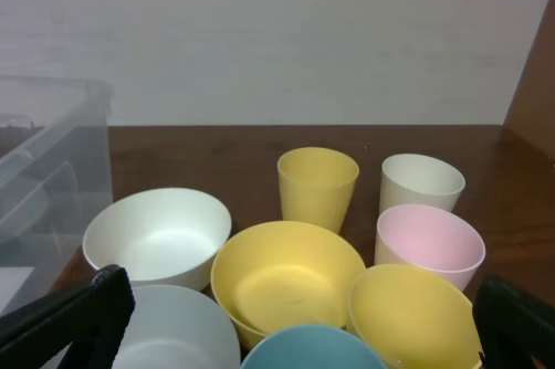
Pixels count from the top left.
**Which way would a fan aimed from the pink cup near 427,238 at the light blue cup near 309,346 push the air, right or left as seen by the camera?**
Left.

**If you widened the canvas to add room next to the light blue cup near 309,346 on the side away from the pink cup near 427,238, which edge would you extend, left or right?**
Left.

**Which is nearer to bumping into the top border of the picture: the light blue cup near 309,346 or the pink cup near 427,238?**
The pink cup.

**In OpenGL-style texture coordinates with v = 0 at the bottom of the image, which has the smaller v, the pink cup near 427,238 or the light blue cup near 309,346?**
The light blue cup.

